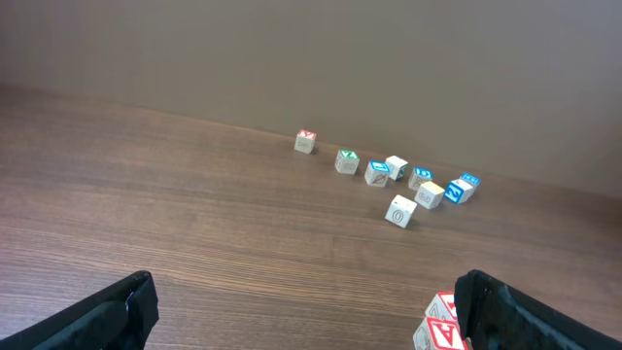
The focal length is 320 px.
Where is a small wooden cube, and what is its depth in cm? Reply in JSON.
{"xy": [376, 173], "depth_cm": 51.4}
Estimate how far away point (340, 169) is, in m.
0.538
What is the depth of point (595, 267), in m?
0.452
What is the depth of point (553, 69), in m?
0.566
